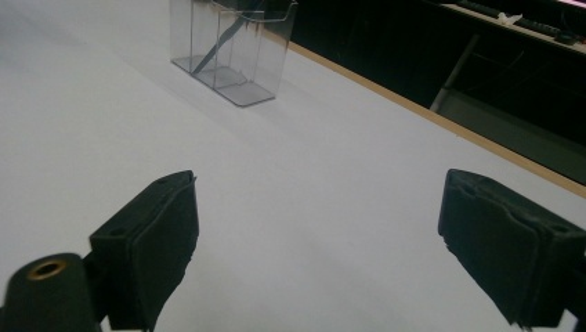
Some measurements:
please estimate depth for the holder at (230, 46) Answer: About 0.281 m
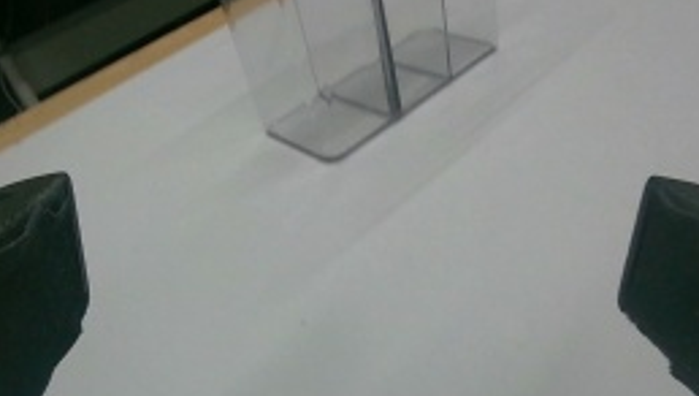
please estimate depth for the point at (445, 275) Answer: About 0.212 m
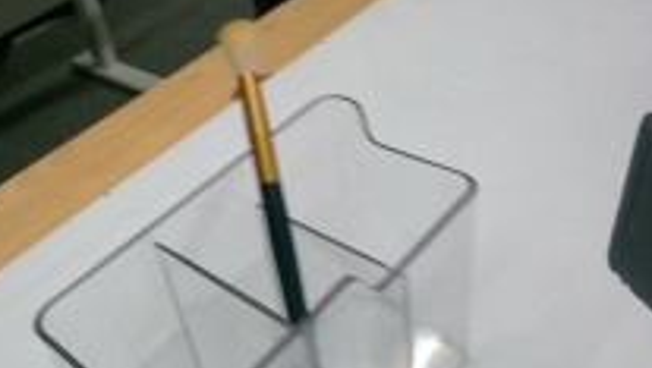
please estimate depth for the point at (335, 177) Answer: About 0.257 m
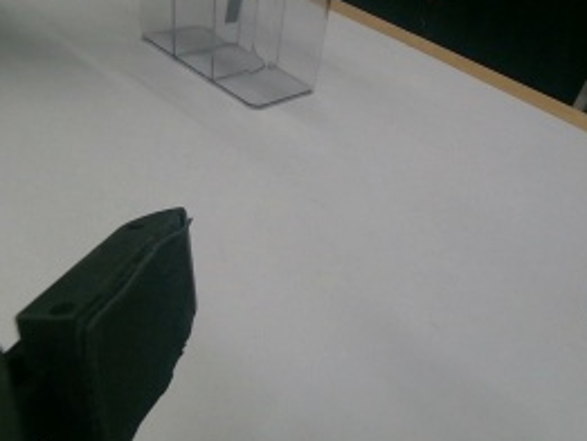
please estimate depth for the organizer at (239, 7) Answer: About 0.280 m
